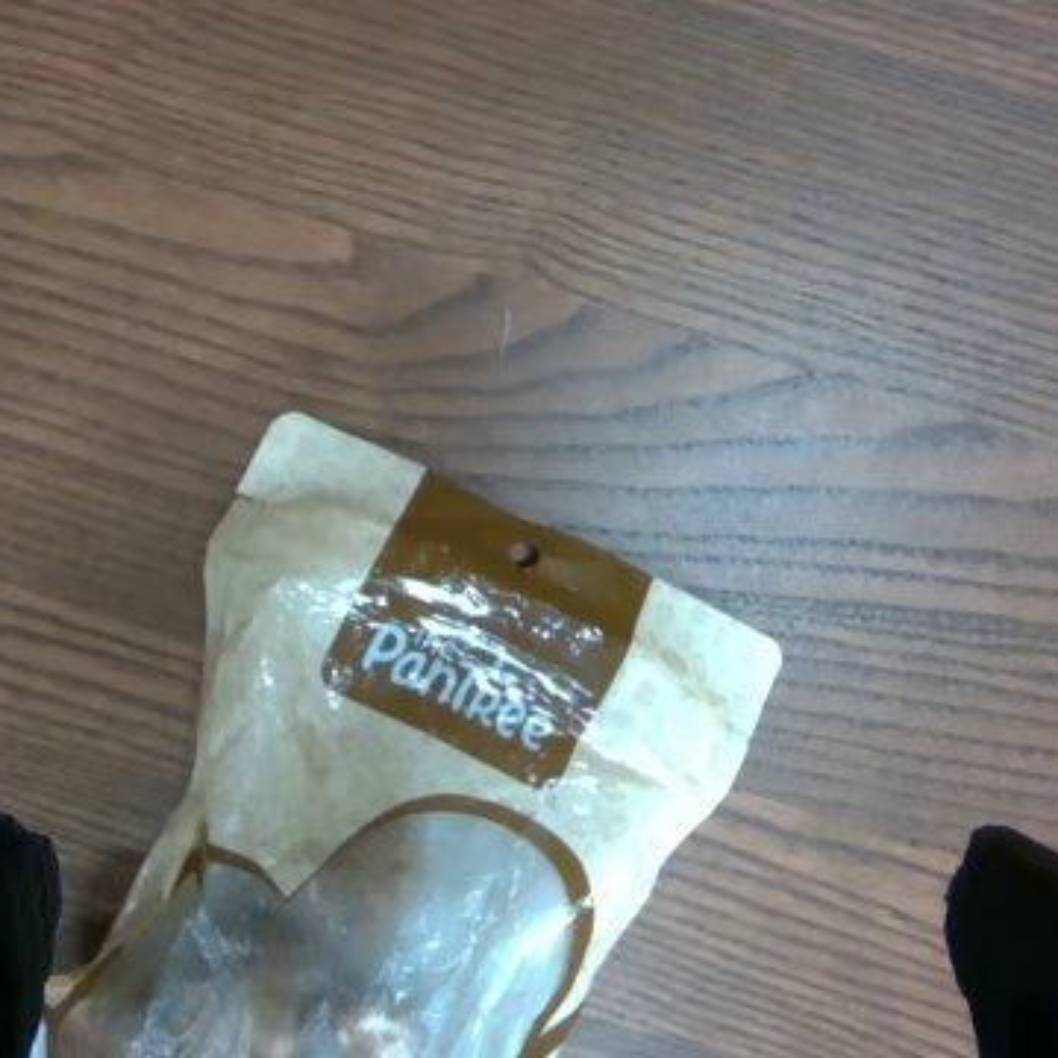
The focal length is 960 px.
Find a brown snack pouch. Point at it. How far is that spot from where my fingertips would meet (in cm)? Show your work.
Where the fingertips would meet: pixel (482, 869), depth ≈ 9.5 cm
Brown snack pouch: pixel (483, 706), depth ≈ 25.1 cm
Ahead = object depth − fingertip depth = 25.1 − 9.5 = 15.6 cm
Right of the fingertips ≈ -0.1 cm
Down from the fingertips ≈ 1.2 cm
Total distance = √(ahead² + right² + down²) = √(15.6² + (-0.1)² + 1.2²) = 15.6 cm
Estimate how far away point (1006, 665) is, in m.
0.268
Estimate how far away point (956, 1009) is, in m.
0.270
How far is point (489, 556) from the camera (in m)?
0.253
